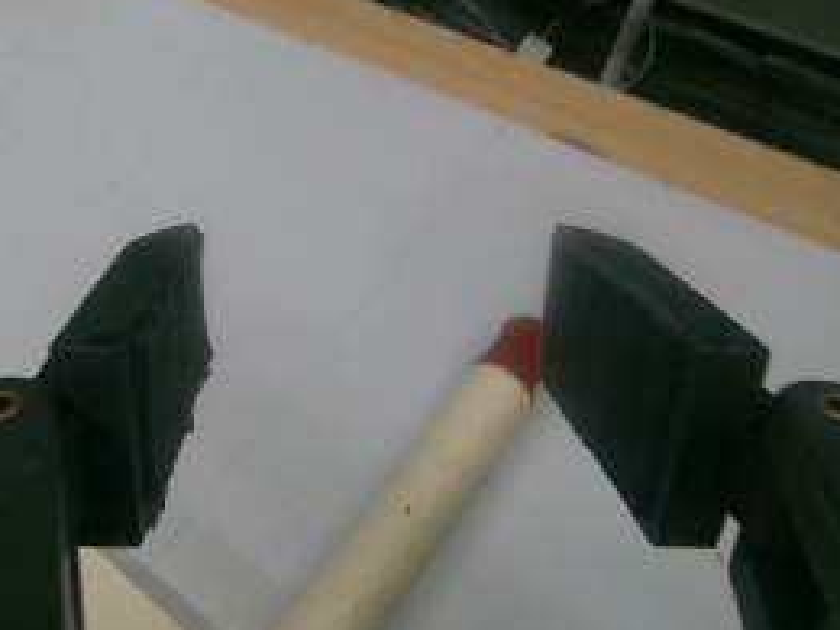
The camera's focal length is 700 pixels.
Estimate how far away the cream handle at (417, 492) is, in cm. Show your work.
Real size ≈ 2.2 cm
Opposite edges: (391, 473), (456, 521)
Apparent size = √((456 - 391)² + (521 - 473)²) = 81 px
Distance from the camera = focal length · real size / apparent size = 700 · 2.2 / 81 = 19.0 cm
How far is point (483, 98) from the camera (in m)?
0.396
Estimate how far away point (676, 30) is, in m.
1.618
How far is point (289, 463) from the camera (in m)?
0.219
